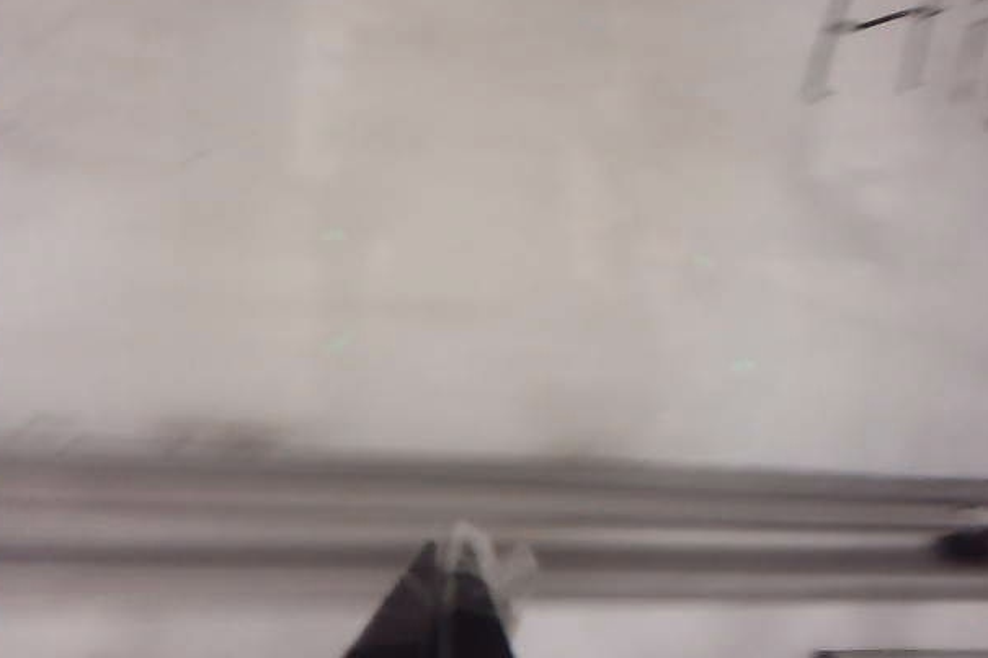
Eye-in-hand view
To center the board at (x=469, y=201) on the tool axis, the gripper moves 18 millimetres to the left and 86 millimetres down.
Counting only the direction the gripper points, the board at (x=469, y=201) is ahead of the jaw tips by 309 millimetres.
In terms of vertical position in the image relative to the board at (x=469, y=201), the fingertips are further down.
